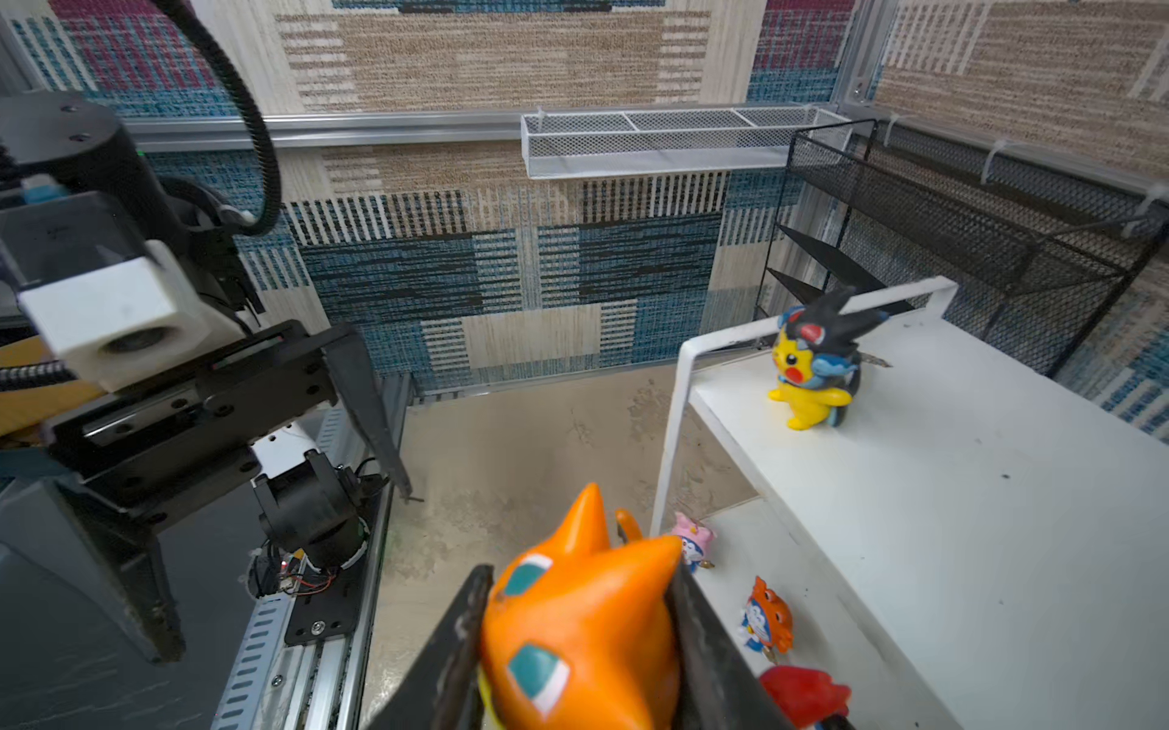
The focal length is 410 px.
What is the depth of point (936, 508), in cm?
17.8
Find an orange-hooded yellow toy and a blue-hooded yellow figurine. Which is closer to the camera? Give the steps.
Orange-hooded yellow toy: pixel (578, 652), depth ≈ 6.4 cm
Blue-hooded yellow figurine: pixel (817, 356), depth ≈ 18.2 cm
Compare the depths: 6.4 < 18.2
Closer: orange-hooded yellow toy
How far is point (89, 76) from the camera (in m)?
0.460
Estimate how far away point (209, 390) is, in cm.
18.7
